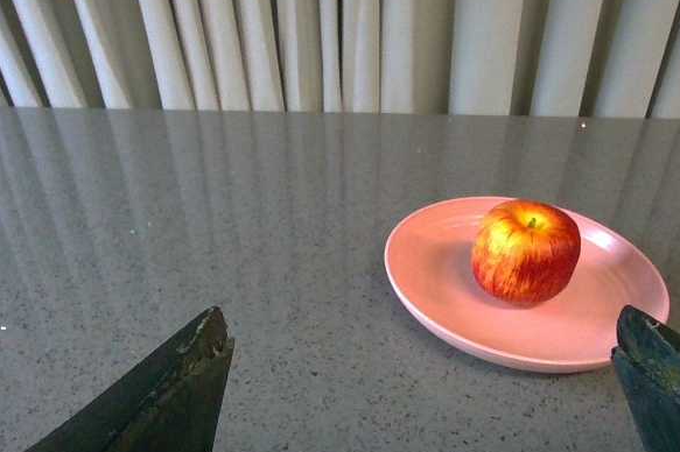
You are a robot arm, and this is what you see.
Q: How far ahead of the fingertips is the plate at <442, 279>, measured along the gripper's pointing direction? No need to be exact. Write numbers in words.
A: eight inches
Q: Determine if the plate at <442, 279> is positioned left of the end effector.
A: no
